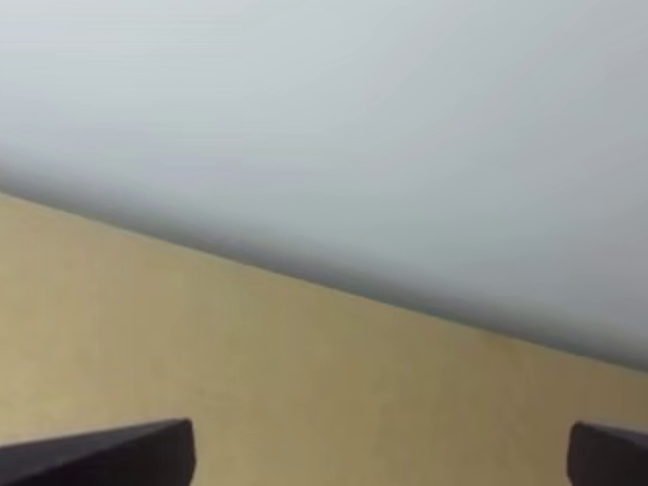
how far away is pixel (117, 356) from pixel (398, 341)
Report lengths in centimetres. About 24.7 centimetres.
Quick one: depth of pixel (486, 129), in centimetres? It's about 61.3 centimetres away.
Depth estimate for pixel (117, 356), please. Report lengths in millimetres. Its depth is about 429 millimetres.
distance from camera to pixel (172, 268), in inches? 20.4 inches or so.
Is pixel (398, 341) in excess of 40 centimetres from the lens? Yes.
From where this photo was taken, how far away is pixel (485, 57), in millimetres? 564 millimetres, roughly.
